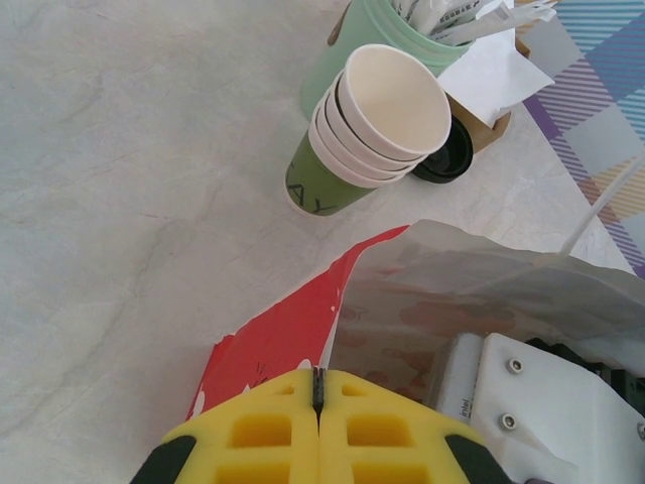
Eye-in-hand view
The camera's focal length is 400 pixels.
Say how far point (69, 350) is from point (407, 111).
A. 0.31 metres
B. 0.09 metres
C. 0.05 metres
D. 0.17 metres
A
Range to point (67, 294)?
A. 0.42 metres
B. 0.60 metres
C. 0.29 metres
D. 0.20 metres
C
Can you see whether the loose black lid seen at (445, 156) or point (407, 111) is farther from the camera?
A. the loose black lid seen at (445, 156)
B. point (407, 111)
A
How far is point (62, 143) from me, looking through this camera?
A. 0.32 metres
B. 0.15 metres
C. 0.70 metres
A
